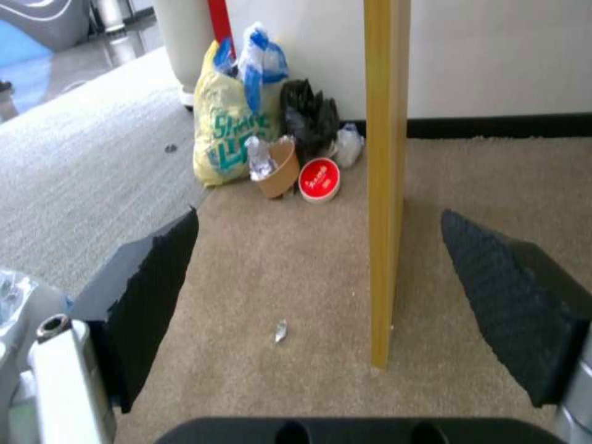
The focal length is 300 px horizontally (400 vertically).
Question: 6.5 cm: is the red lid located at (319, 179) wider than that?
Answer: yes

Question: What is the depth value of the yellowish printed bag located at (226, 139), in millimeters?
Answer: 895 mm

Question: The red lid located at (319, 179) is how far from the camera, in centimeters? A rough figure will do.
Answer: 83 cm

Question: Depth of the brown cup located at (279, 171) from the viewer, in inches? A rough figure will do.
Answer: 32 in

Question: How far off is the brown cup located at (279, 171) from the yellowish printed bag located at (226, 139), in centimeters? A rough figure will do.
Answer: 20 cm

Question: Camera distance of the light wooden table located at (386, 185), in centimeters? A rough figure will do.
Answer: 34 cm

